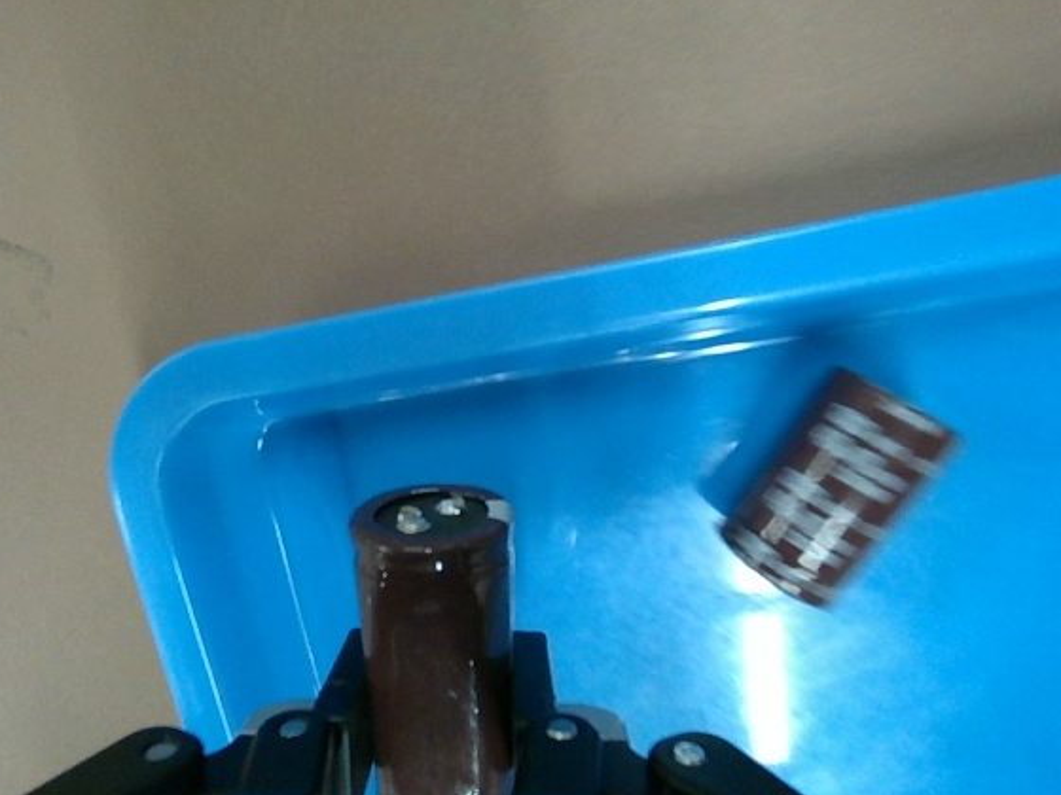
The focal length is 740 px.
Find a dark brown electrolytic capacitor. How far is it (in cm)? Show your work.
Pixel: (432, 544)
Edge pixels: (367, 660), (507, 659)
Span in pixels = sqrt((507 - 367)^2 + (660 - 659)^2) = 140 px
Real span: about 2.4 cm
Distance = focal length * real span / span in pixels = 740 * 2.4 / 140 = 12.7 cm
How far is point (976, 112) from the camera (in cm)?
15.5
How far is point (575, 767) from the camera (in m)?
0.108
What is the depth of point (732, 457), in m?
0.175
